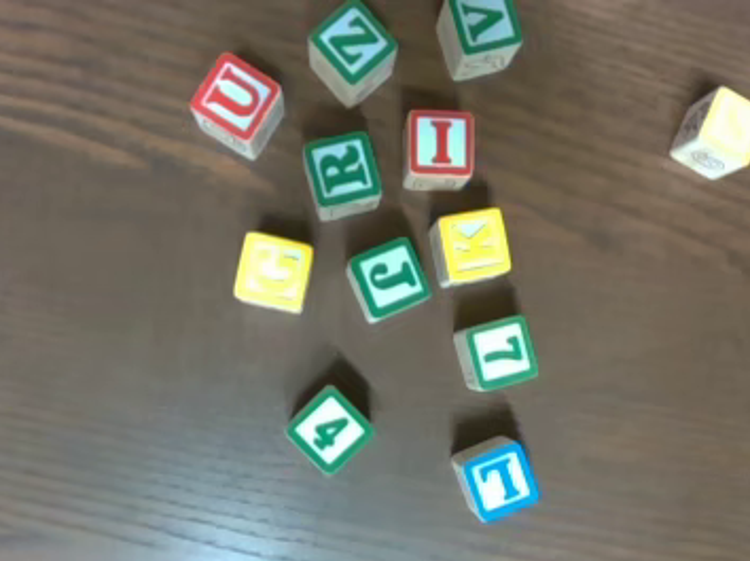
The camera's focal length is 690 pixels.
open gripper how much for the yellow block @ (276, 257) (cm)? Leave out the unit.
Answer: 3.1
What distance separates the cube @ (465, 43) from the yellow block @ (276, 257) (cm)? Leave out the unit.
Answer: 13.1
